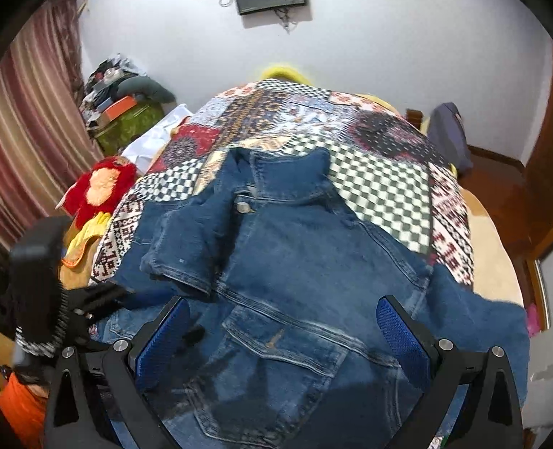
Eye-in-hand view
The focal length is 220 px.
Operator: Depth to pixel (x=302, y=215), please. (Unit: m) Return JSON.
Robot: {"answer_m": 0.299}
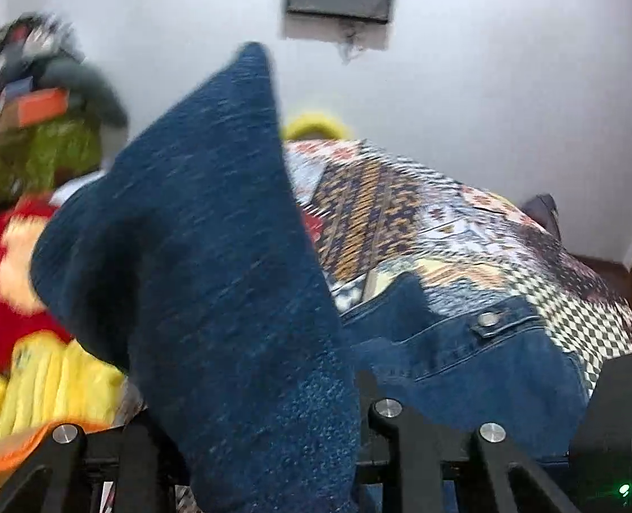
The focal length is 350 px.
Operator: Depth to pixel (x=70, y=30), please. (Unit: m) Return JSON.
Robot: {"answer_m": 1.047}
